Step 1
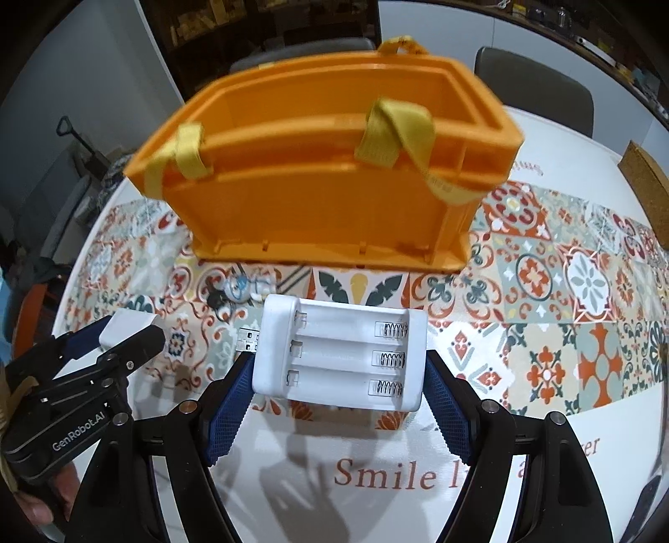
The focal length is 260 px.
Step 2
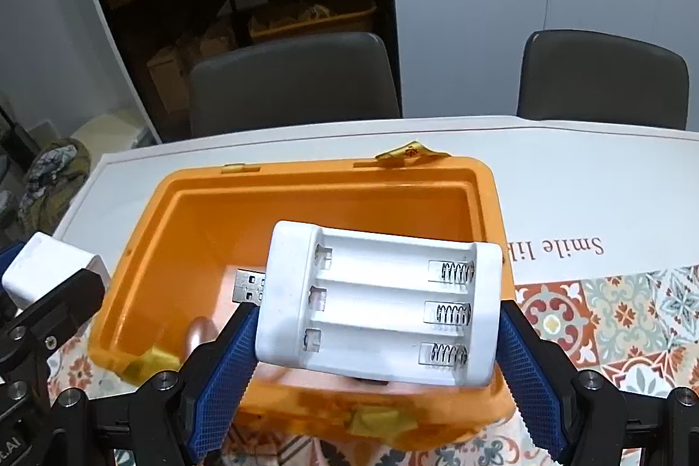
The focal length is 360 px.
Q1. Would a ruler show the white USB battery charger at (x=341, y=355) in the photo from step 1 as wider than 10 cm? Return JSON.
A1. {"value": false}

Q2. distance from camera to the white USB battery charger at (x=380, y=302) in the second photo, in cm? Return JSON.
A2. {"value_cm": 11.1}

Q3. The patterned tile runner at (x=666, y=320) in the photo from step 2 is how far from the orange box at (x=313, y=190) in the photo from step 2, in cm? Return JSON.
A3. {"value_cm": 40.6}

